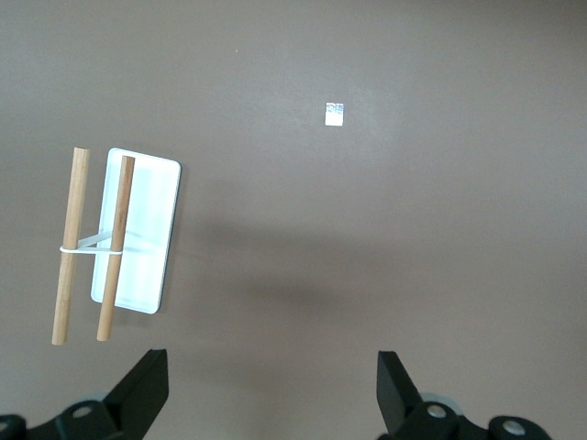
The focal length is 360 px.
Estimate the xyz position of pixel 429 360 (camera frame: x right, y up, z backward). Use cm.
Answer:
(20.8, -21.4, -55.2)

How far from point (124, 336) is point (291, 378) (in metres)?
0.27

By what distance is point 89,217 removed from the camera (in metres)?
0.53

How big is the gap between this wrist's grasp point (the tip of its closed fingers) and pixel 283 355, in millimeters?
418

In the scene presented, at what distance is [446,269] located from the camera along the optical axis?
0.53 meters

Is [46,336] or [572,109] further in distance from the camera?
[46,336]

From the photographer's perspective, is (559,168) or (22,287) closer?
(559,168)

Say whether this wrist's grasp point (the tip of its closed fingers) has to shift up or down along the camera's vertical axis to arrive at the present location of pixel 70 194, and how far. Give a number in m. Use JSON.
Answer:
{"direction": "up", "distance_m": 0.095}

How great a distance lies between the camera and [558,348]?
543 mm

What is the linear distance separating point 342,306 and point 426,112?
0.31 m

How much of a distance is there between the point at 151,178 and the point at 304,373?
37.8 centimetres

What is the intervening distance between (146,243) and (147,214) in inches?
1.74

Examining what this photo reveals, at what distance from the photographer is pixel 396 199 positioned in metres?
0.51

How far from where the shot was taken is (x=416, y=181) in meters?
0.51

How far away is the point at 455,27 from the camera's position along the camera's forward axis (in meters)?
0.47

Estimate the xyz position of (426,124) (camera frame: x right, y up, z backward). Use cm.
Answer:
(18.3, 14.0, -49.5)

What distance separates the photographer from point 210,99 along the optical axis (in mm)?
497

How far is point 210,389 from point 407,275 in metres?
0.36

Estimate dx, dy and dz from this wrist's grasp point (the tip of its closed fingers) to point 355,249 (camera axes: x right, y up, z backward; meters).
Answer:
(0.098, 0.024, -0.362)

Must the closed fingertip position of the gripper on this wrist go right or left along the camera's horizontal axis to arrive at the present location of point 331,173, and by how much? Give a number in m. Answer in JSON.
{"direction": "right", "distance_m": 0.061}

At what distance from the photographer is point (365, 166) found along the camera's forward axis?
1.661 feet

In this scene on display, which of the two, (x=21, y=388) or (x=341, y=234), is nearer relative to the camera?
(x=341, y=234)

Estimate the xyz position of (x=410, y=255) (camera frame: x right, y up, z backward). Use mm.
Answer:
(169, -46, -525)

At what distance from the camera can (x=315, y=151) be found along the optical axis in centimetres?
50.5

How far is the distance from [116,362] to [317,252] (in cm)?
36.9
